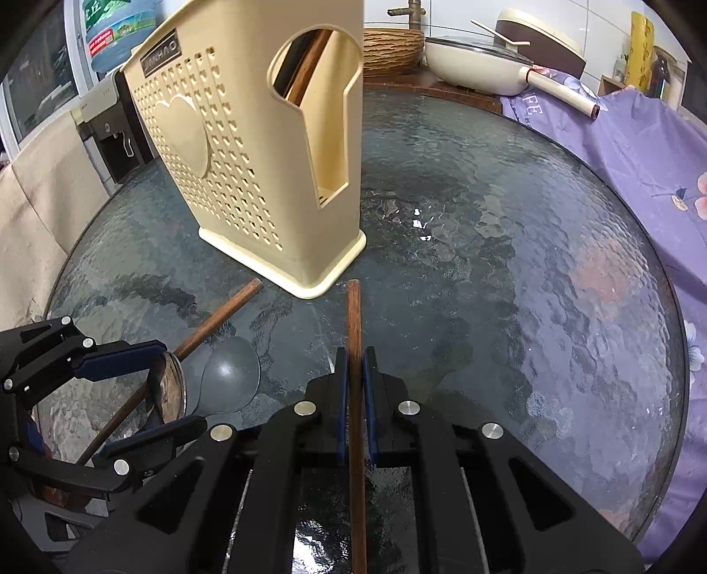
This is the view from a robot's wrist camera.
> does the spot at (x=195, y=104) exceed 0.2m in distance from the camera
no
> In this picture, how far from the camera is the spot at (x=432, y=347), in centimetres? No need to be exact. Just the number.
14
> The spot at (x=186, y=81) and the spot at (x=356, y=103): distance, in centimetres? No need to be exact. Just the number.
7
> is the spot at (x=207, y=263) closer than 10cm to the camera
no
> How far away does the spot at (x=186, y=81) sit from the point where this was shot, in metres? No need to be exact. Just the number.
0.07
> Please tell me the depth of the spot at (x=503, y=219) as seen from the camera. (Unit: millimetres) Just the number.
195
